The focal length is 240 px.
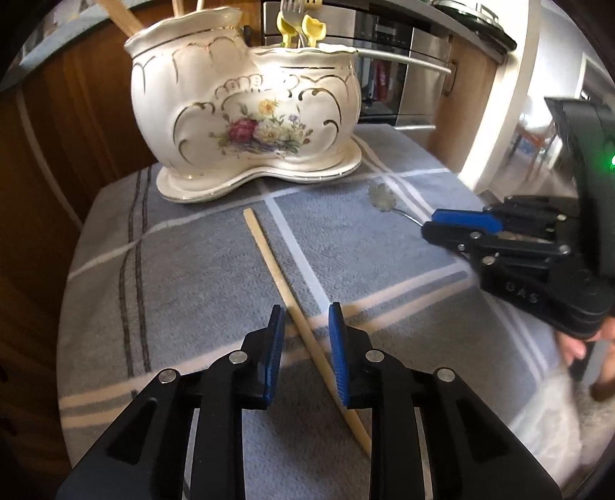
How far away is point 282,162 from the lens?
0.565 ft

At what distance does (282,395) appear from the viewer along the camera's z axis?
0.10 m

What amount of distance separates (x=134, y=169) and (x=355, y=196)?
0.42 m

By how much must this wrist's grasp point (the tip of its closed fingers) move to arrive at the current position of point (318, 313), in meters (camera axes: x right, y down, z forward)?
(0.006, -0.001, 0.001)

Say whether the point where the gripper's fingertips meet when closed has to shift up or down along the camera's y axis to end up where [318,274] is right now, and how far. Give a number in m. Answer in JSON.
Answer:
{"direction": "up", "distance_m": 0.022}

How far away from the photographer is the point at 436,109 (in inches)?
23.46

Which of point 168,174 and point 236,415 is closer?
point 236,415

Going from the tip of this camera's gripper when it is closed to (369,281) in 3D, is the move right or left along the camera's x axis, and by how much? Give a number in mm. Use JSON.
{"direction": "right", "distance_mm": 39}

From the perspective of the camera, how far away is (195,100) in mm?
105

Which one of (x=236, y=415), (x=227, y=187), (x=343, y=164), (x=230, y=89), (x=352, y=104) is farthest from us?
(x=343, y=164)

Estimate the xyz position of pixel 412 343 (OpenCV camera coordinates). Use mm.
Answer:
(60, 51, 120)

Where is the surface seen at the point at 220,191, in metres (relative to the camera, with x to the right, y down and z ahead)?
(-0.066, -0.047, 0.165)

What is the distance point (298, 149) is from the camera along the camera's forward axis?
0.513 ft

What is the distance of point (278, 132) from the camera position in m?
0.14

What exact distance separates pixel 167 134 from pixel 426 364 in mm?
209

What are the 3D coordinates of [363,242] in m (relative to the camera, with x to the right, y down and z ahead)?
(0.039, -0.009, 0.165)

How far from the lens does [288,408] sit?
0.324 ft

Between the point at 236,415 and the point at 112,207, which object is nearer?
the point at 236,415

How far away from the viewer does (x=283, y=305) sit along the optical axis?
134mm

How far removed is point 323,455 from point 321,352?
0.186ft

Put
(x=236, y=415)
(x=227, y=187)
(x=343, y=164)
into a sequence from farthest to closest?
1. (x=343, y=164)
2. (x=227, y=187)
3. (x=236, y=415)

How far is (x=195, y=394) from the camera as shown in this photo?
0.06 metres

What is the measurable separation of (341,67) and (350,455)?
221mm

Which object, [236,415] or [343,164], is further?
[343,164]

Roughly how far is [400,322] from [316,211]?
4.05 inches

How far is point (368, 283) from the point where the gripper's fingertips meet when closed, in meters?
0.04

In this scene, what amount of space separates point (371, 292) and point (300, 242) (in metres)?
0.06
